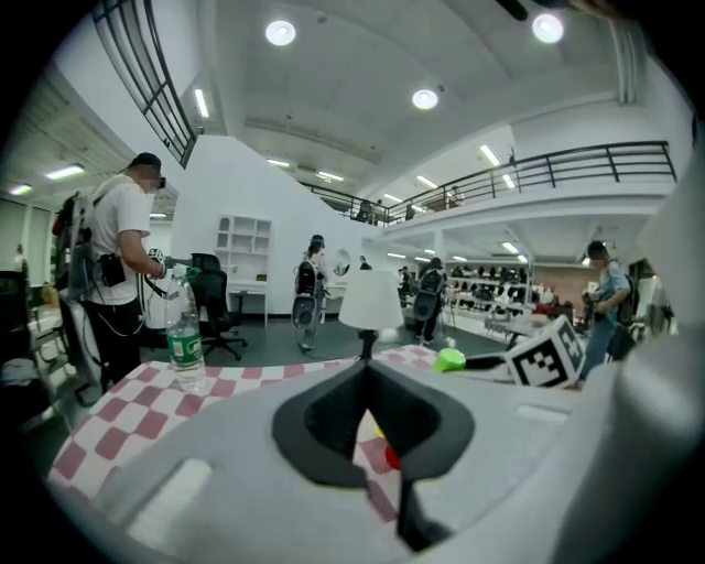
1. The spot at pixel column 293, row 376 is less than 2.6 ft from camera, true?
Yes
2. The spot at pixel column 313, row 181 is less than 40 ft from camera, true?
Yes
3. The spot at pixel column 477, row 316 is less than 7 ft from camera, true?
No
4. The spot at pixel column 337, row 294 is less than 20 ft from camera, true?
Yes
5. The spot at pixel column 262, row 213 is less than 20 ft from camera, true?
Yes
